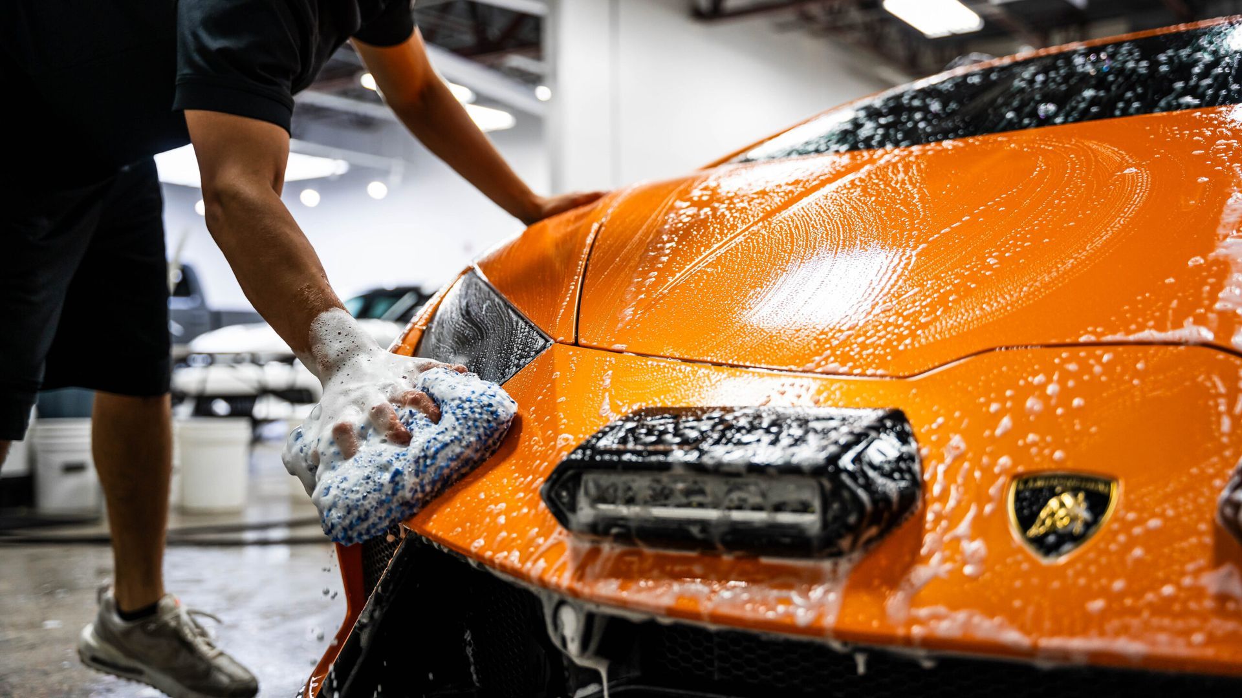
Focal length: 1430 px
the blue and white sponge distance to camera (cm) = 117
the gold bull badge near (1058, 510) to the black headlight housing near (743, 478) straight line (cm) = 22
the clear headlight lens camera range (cm) = 140
the point at (646, 370) observed depth (cm) = 119
farther from viewpoint the point at (894, 333) vs the point at (909, 591) = point at (894, 333)
farther object (the black headlight housing near (743, 478) | the point at (259, 197)) = point at (259, 197)
